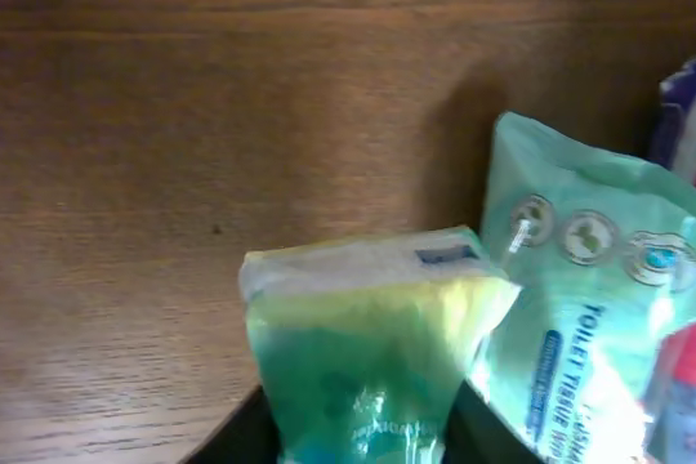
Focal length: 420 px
The green-and-yellow plastic packet at pixel 366,337 - up or down from the gripper's centerline in the wrist image? Answer in JSON. -> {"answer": "up"}
I need the approach-axis distance from the fingertips to the mint-green tissue pack at pixel 598,321. [inches] Answer in JSON. -> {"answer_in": 0.6}
To center the mint-green tissue pack at pixel 598,321 on the gripper's axis, what sideways and vertical motion is required, in inches? Answer in JSON. Count right and up as positive. -> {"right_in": 2.3, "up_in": 0.2}
